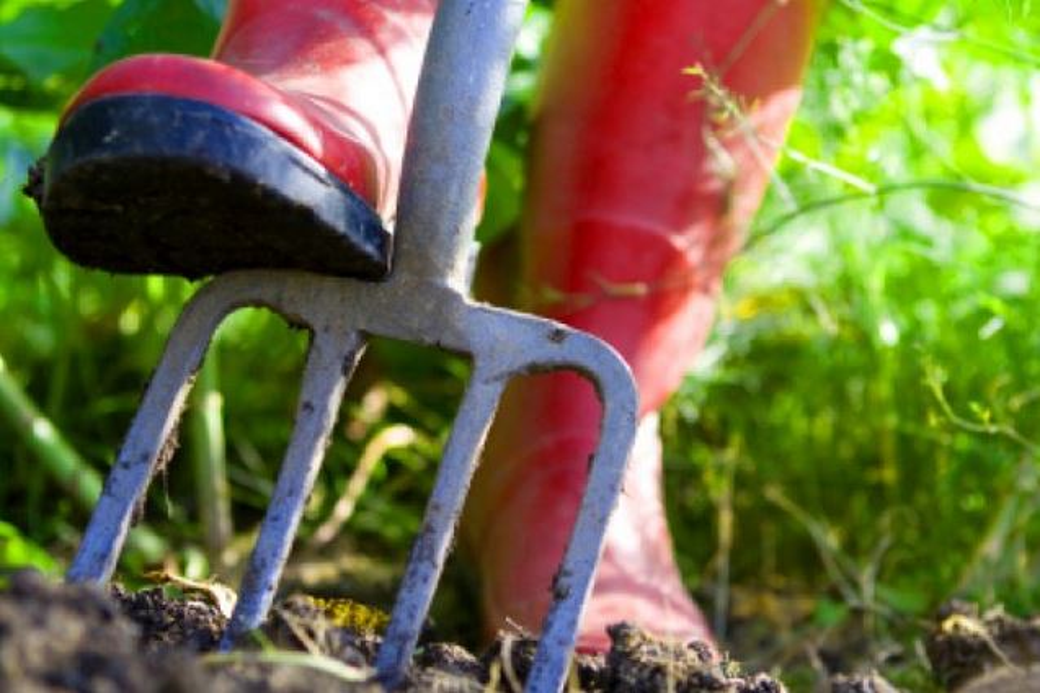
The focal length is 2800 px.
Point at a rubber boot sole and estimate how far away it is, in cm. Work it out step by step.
Location: (200, 196)
Endpoints: (46, 164), (389, 236)
Apparent size = √((389 − 46)² + (236 − 164)²) = 350 px
Actual size ≈ 13.0 cm
Depth = focal length × actual size ÷ apparent size = 2800 × 13.0 ÷ 350 = 104.0 cm
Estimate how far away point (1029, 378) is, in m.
1.49
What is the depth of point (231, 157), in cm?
102.2
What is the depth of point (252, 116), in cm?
104.8
